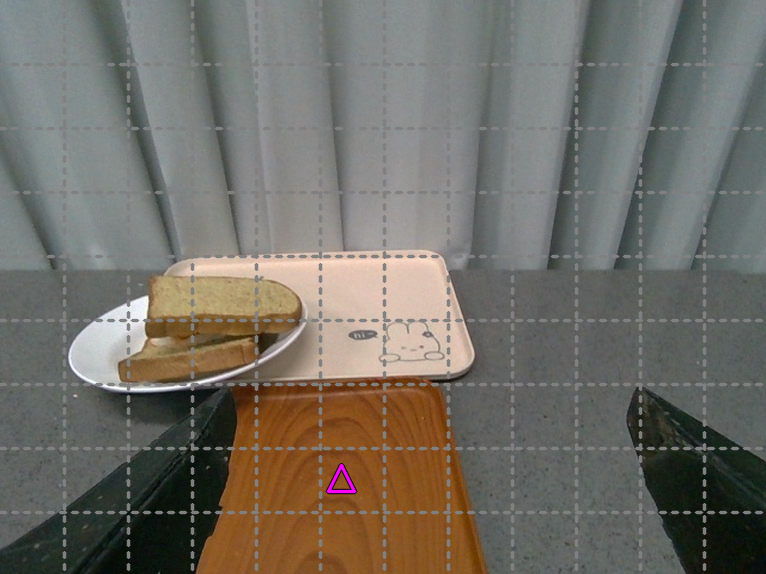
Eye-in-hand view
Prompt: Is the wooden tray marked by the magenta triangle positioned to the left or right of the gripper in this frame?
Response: left

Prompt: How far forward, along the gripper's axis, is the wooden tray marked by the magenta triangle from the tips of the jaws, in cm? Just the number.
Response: 17.1

